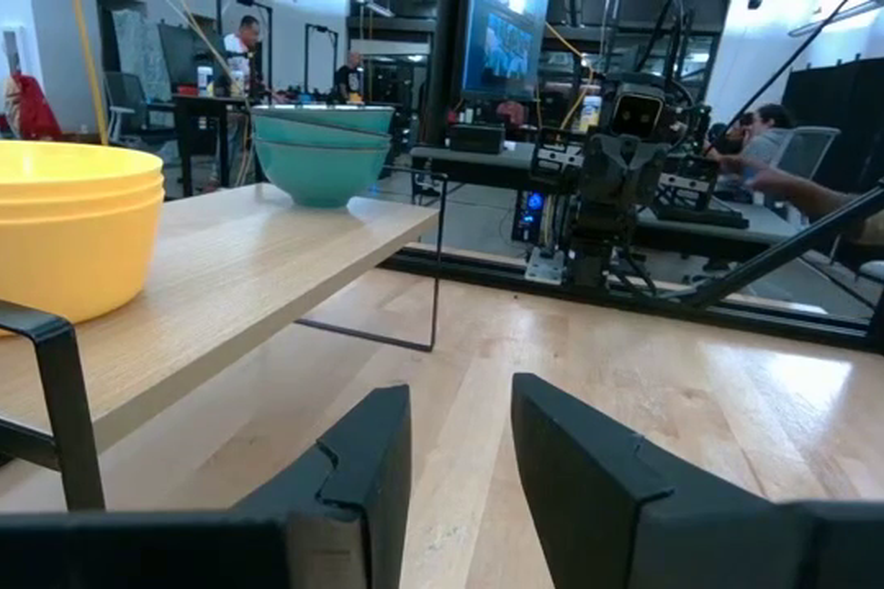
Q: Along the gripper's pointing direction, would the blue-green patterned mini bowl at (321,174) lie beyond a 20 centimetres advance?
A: Yes
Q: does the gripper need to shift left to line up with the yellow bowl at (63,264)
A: Yes
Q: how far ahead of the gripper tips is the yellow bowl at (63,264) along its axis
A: 9.7 centimetres forward.
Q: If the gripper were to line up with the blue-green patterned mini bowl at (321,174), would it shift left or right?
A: Pretty sure it's left.
